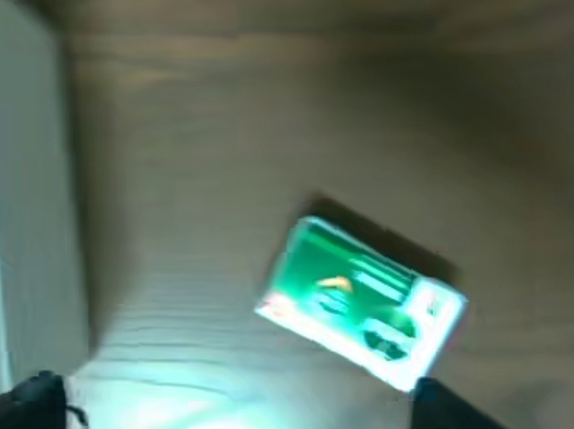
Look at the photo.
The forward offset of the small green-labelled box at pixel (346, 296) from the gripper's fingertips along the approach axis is 138 mm.
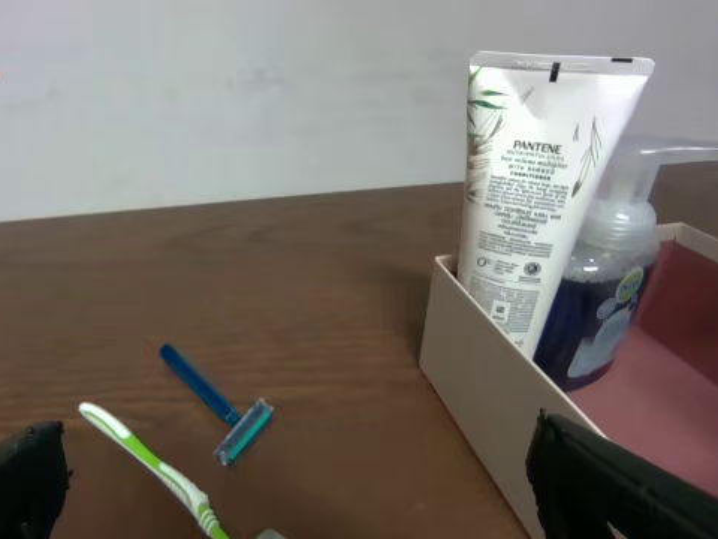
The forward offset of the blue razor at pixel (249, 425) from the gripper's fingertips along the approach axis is 159 mm.
